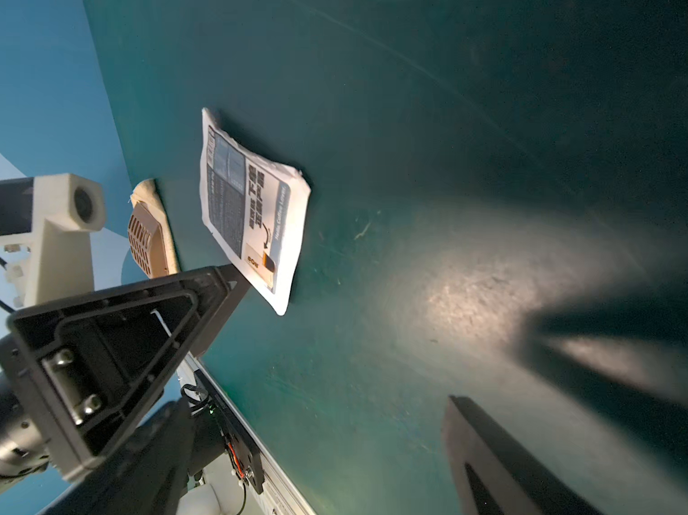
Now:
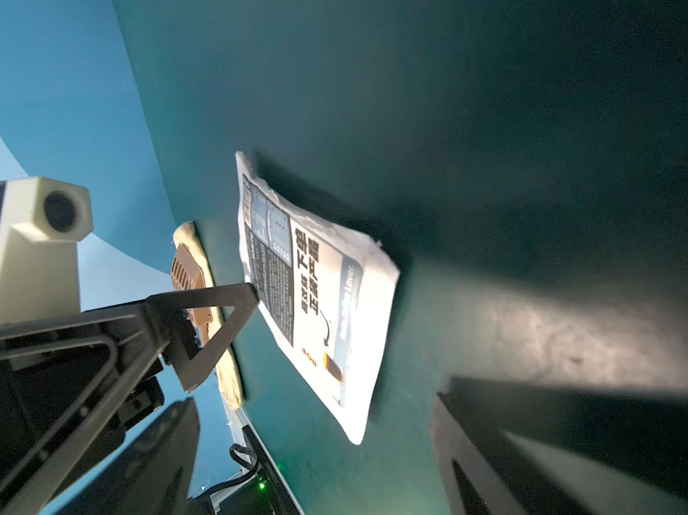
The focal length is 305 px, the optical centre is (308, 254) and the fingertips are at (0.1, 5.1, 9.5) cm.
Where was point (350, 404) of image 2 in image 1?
[279, 288]
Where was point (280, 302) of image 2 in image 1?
[232, 225]
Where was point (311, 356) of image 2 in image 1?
[254, 260]
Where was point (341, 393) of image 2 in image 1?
[273, 282]
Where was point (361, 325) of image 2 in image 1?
[288, 226]
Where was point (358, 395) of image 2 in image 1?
[284, 281]
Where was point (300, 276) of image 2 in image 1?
[250, 200]
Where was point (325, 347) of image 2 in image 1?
[265, 249]
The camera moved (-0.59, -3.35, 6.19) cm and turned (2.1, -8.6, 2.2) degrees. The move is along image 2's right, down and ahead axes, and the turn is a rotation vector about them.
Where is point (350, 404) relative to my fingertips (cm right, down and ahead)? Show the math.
In image 1: (279, 288)
Lens distortion: small
Without the rotation = (279, 288) rotated by (-2.1, 8.6, -2.2) degrees = (326, 299)
Shift in y = 299 − 404 = -105 px
Pixels from centre = 299 − 254 = 45 px
Depth = (focal length × move down − pixels from centre × move ahead) / shift = (305 × (-3.35) − 45 × 6.19) / (-105) = (-1021.75 − 278.55) / (-105) = -1300.3 / (-105) = 12.4 cm
Right of the camera ≈ 1.7 cm
Down from the camera ≈ 5.7 cm
Offset = (right, down, depth) − fingertips = (1.7, 5.7, 12.4) − (0.1, 5.1, 9.5) = (1.6, 0.6, 2.9) cm
Between the fingers? no
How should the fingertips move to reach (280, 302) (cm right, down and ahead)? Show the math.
In image 1: (232, 225)
Lens distortion: small, but non-square pixels can throw off triangulation
Estimated depth ≈ 16.2 cm
Right of the camera ≈ -1.5 cm
Down from the camera ≈ 2.4 cm
Offset = (right, down, depth) − fingertips = (-1.5, 2.4, 16.2) − (0.1, 5.1, 9.5) = (-1.6, -2.7, 6.7) cm
Between the fingers? no
